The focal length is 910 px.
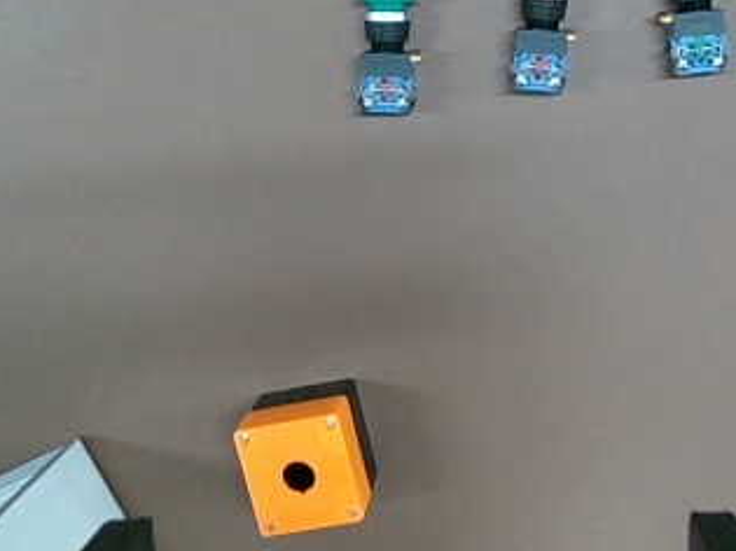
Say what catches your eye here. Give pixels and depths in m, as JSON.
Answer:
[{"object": "green-capped button", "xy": [389, 52], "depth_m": 0.571}]

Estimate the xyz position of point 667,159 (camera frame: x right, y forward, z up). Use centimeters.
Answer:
(19.8, 57.8, 7.6)

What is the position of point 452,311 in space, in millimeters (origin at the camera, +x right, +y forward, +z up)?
(59, 633, -25)

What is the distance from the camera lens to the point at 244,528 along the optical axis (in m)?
0.71

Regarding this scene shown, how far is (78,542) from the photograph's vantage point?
65.4 centimetres

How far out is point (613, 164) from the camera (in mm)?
585

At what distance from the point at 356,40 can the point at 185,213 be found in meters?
0.17

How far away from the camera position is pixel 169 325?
67.0 cm

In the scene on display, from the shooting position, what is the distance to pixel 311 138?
24.23 inches

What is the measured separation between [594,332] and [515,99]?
171 mm

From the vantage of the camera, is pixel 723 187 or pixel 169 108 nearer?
pixel 723 187

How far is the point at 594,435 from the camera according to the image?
2.104ft

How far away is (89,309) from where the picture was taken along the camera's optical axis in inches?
26.65

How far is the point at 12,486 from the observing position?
0.68 metres

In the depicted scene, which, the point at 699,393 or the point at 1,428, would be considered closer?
the point at 699,393

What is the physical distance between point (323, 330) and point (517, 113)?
0.20 m

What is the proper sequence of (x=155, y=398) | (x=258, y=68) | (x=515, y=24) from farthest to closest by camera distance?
(x=155, y=398)
(x=258, y=68)
(x=515, y=24)

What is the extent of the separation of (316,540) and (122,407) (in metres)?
0.17
